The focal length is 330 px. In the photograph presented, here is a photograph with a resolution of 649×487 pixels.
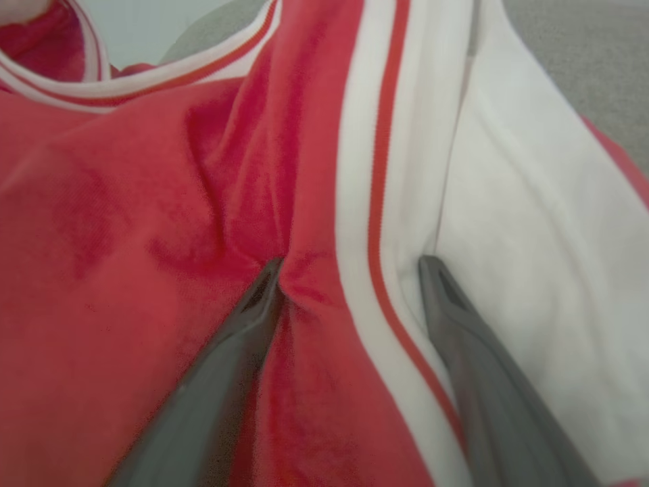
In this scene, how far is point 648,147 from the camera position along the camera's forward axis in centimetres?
10.4

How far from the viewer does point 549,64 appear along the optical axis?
0.13 meters

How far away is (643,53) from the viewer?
123mm

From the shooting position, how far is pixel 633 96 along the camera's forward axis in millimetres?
114

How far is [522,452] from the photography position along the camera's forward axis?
5.1cm

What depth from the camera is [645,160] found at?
0.10 metres

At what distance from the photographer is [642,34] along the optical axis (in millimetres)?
130
